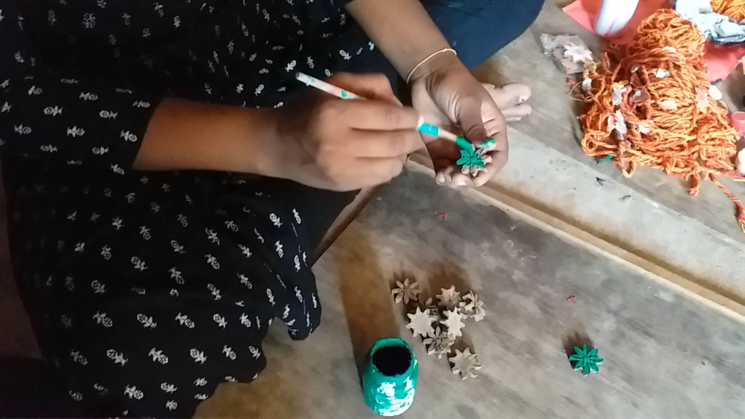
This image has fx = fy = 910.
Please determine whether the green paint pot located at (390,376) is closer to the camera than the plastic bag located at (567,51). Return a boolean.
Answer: True
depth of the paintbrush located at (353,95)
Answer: 71.7 cm
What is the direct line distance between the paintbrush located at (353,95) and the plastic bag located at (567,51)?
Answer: 45.1 cm
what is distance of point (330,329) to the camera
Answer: 88.4 cm
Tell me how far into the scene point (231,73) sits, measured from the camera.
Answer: 83.0 cm
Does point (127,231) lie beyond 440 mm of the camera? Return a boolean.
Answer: True
